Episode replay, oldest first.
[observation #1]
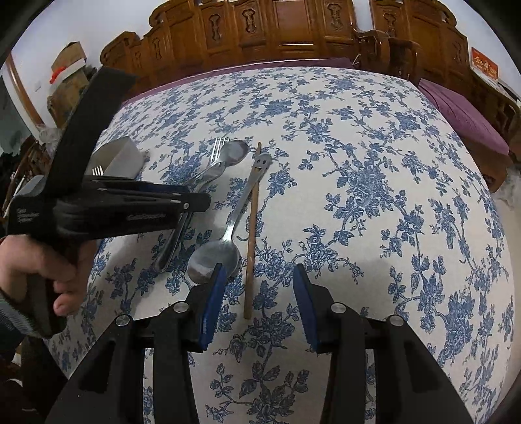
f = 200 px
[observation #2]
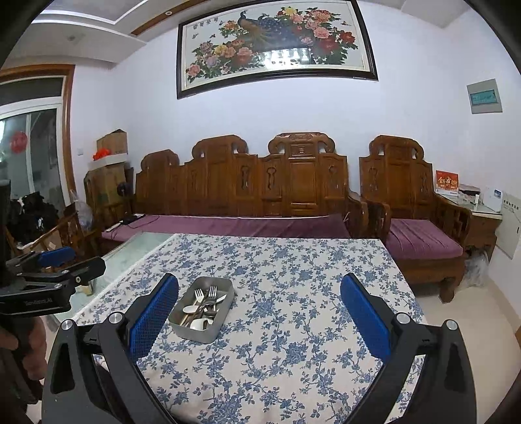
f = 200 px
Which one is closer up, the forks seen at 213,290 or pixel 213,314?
Pixel 213,314
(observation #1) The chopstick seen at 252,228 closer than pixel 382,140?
Yes
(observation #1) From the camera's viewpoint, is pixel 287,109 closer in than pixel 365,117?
No
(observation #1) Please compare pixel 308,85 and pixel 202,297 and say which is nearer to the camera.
Pixel 202,297
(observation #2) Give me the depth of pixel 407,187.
50.2 inches
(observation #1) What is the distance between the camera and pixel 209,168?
9.7 inches
